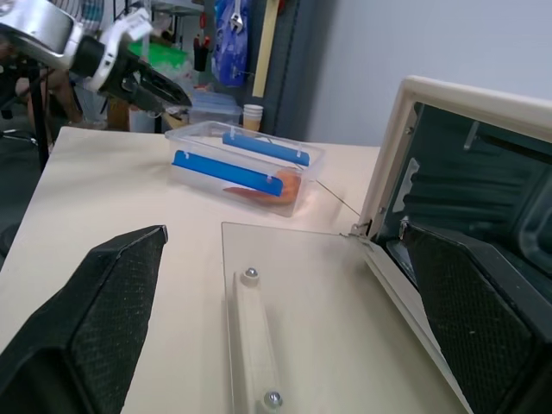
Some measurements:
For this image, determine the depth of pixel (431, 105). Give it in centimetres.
About 28.8 cm from the camera.
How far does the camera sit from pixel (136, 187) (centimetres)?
Estimated at 43.8 cm.
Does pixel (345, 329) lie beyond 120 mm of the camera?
Yes
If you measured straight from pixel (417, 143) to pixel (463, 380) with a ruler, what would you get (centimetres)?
It's about 26.6 cm.
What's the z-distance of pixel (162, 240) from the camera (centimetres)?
9.9 cm, roughly.
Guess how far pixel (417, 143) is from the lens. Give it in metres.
0.304 m or so.
